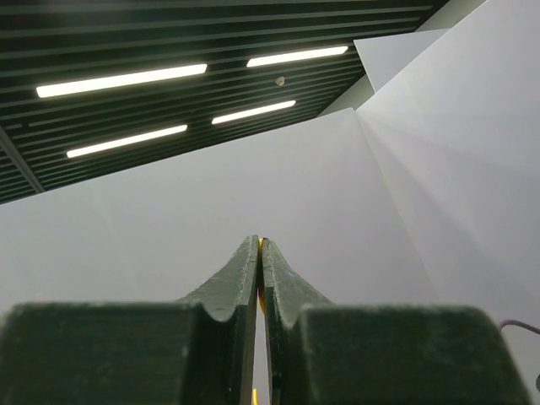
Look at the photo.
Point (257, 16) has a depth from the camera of 88.5in.
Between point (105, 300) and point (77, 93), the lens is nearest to point (105, 300).
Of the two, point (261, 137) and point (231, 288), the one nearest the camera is point (231, 288).
